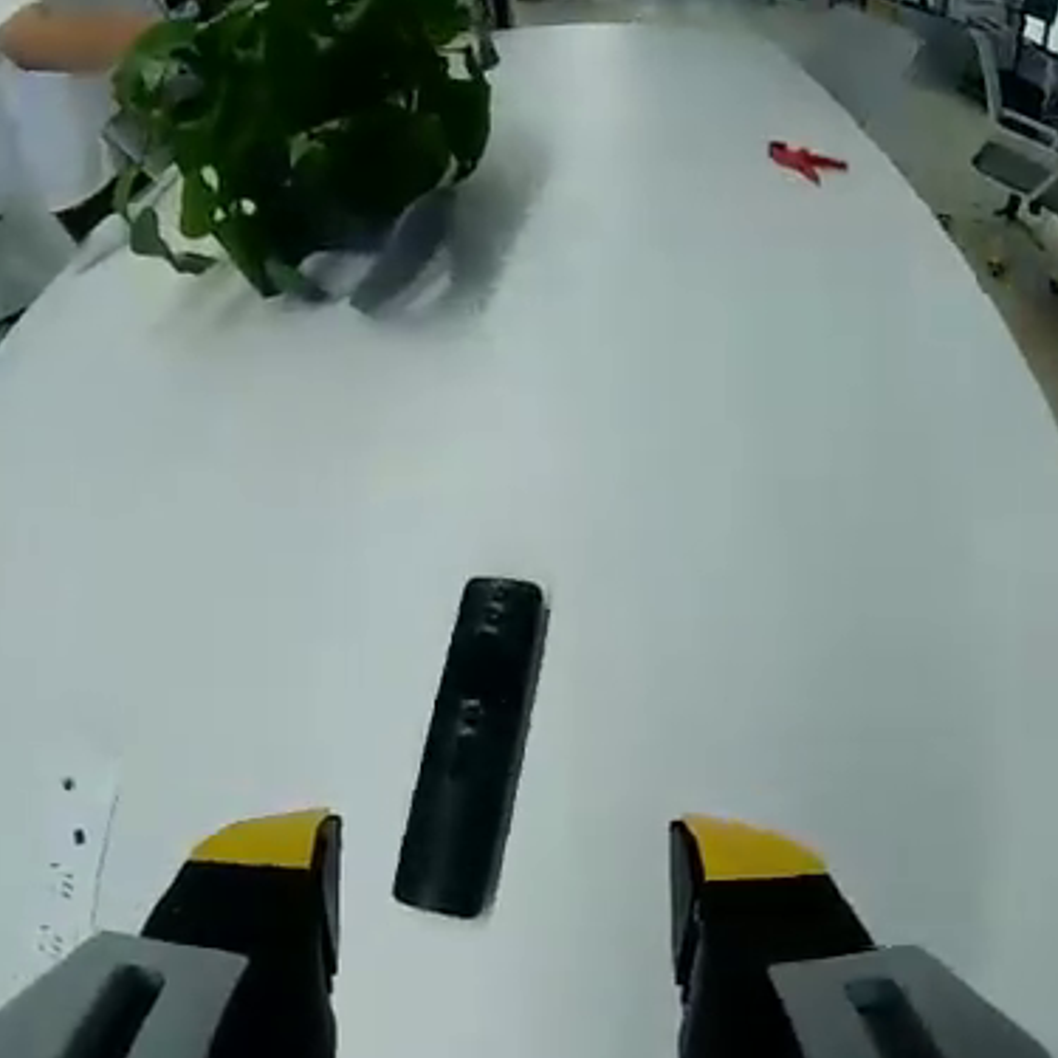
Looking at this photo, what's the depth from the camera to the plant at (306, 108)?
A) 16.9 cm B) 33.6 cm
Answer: B)
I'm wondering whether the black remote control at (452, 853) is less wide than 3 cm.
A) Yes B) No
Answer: B)
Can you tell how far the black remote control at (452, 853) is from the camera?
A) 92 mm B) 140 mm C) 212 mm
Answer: C)
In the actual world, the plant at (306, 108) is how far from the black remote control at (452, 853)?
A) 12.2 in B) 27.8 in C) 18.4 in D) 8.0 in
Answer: C)
